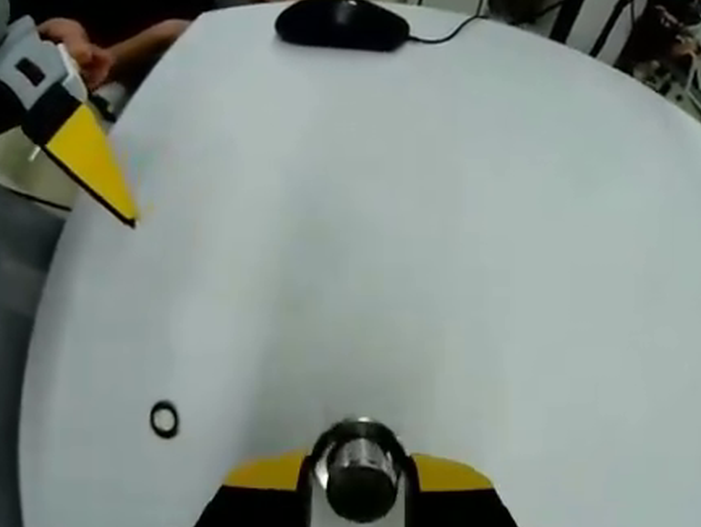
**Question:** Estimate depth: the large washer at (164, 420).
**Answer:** 0.139 metres

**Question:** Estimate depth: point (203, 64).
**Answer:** 0.245 metres

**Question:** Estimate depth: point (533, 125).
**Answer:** 0.209 metres

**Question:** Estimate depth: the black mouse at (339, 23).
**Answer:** 0.226 metres

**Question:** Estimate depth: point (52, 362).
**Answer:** 0.150 metres

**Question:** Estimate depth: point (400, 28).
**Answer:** 0.230 metres

